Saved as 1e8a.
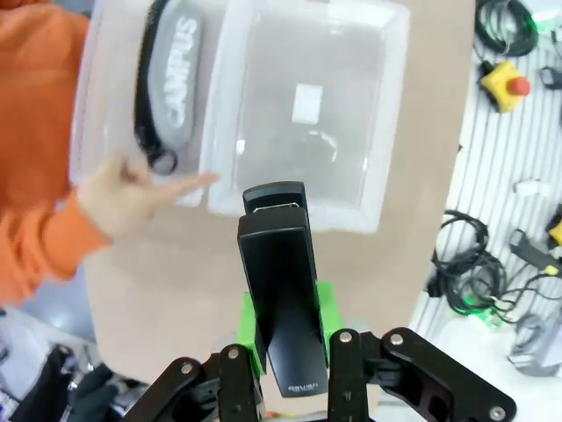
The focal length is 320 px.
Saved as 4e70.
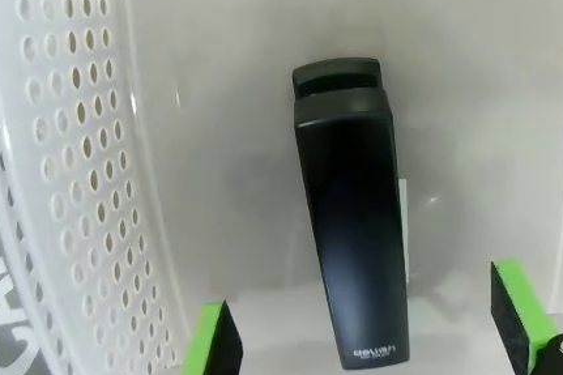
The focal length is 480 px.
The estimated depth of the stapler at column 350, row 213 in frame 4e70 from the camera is 0.142 metres.
